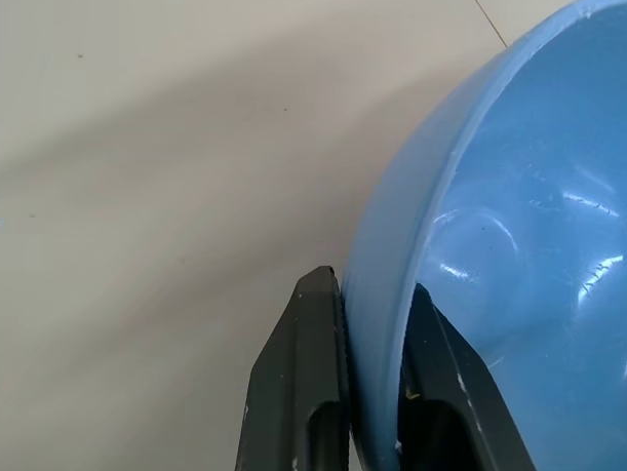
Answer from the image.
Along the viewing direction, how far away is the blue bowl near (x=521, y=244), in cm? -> Maybe 14 centimetres.
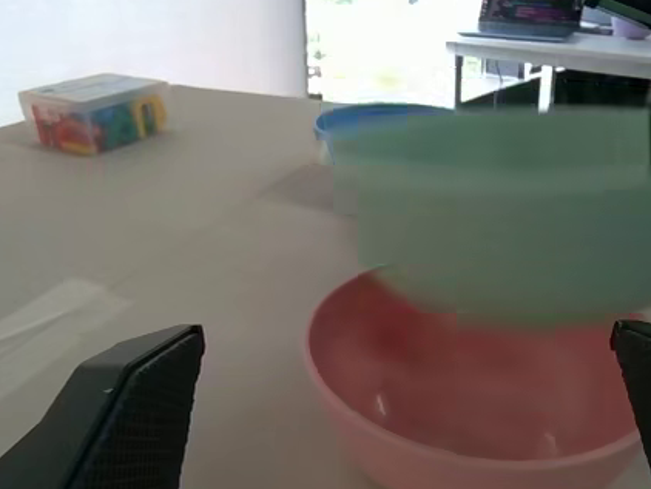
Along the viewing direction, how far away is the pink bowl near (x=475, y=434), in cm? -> Maybe 24 centimetres.
